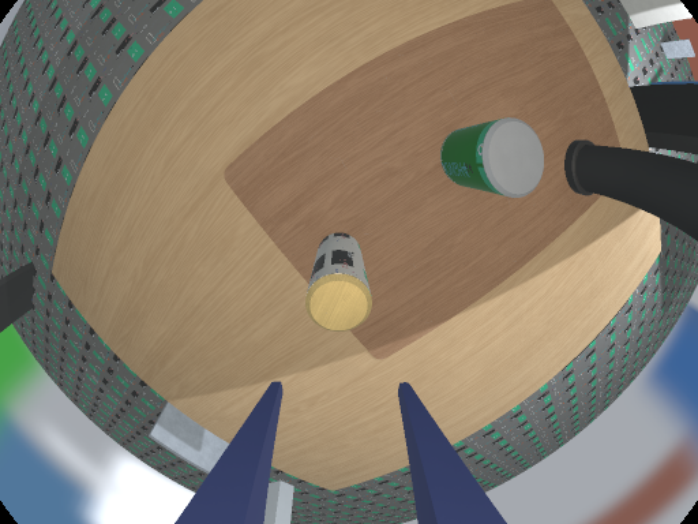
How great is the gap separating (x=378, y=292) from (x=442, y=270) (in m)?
0.092

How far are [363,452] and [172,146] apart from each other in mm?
693

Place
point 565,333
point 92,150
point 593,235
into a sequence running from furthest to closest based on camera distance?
point 565,333, point 593,235, point 92,150

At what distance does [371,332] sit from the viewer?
14.63 inches

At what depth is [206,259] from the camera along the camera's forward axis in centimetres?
32.6

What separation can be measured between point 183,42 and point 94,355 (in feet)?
8.116

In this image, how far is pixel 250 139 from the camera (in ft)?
0.904

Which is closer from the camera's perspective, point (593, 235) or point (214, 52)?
point (214, 52)

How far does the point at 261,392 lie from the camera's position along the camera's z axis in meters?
0.417

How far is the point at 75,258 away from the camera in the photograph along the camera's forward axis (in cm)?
31.4

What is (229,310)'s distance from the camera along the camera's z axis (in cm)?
35.5

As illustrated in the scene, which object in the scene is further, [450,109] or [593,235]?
[593,235]

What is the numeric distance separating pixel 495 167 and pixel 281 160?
0.228 m

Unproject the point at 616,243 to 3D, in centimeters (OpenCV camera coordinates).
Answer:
(55.1, -3.8, 33.8)

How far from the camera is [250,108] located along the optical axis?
26.1 cm

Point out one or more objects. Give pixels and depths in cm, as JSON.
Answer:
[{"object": "can", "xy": [338, 285], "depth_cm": 19.6}]

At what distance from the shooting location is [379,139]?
0.920ft

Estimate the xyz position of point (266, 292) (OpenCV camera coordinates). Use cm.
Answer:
(-11.3, 4.2, 34.6)
